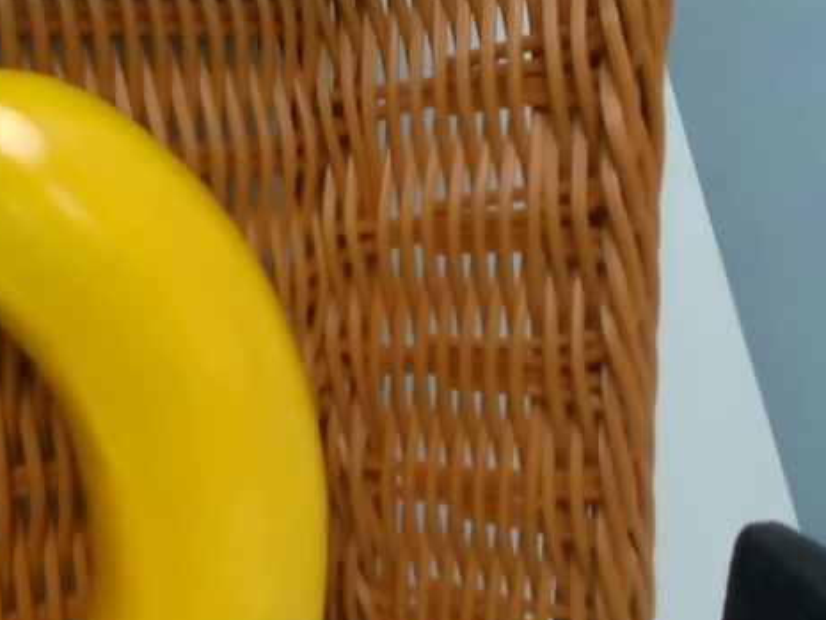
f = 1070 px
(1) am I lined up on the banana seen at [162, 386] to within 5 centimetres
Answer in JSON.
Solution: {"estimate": true}
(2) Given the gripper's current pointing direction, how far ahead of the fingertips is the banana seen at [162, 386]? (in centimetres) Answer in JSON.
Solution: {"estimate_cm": 3.1}
